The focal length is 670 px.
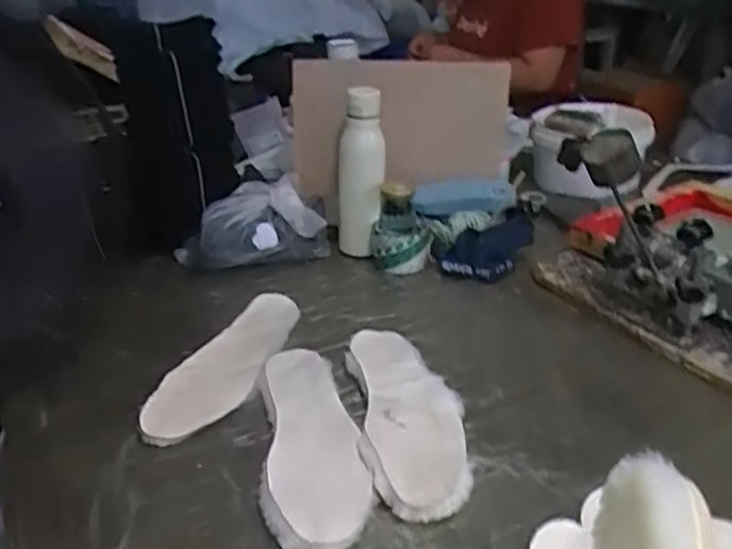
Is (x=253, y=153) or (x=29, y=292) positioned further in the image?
(x=253, y=153)

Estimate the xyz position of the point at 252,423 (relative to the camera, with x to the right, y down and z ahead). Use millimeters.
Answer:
(-113, 149, 667)

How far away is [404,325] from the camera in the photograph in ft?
2.727

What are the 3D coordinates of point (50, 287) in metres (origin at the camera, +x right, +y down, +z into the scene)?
(-0.406, 0.017, 0.863)

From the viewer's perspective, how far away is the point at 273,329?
2.612 ft

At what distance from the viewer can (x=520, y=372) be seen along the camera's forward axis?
0.734 meters

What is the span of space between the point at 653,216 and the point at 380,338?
0.380 meters

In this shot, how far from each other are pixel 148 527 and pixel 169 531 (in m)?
0.023

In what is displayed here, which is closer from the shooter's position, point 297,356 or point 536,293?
point 297,356

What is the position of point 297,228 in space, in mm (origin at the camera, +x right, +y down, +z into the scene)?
(-102, -69, 995)

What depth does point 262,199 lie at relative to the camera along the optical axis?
0.959 meters

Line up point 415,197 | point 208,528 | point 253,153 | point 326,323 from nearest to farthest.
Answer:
point 208,528, point 326,323, point 415,197, point 253,153

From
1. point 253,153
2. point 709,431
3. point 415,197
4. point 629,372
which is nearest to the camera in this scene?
point 709,431

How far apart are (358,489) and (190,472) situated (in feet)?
0.530

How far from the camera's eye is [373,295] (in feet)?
3.050

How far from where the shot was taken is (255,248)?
0.954 meters

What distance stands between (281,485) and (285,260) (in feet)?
1.508

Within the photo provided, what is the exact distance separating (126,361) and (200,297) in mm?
126

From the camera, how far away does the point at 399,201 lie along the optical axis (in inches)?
37.34

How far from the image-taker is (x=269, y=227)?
0.961 m

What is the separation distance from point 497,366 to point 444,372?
0.062 meters

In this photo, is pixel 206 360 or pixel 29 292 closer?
pixel 206 360

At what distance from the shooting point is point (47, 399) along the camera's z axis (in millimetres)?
704
